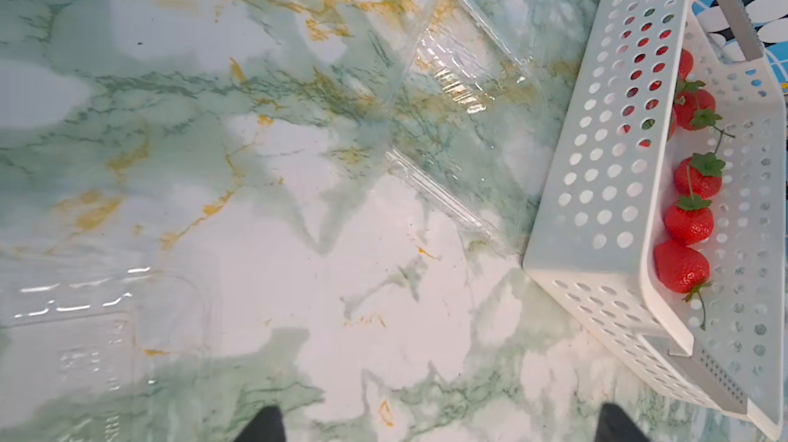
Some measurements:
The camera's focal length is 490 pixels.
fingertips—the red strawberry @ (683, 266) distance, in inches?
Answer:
14.4 inches
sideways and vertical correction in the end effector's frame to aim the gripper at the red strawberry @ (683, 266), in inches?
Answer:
Right by 8.0 inches; down by 6.6 inches
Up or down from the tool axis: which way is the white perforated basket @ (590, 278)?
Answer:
Down
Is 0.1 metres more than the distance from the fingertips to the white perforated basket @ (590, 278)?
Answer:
No
